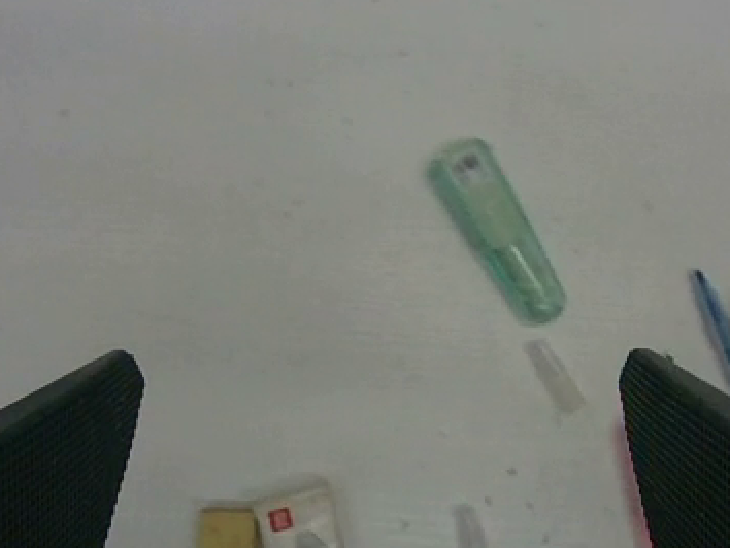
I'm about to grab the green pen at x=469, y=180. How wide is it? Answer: about 2.5 cm
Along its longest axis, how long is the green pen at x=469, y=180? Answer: about 8.5 cm
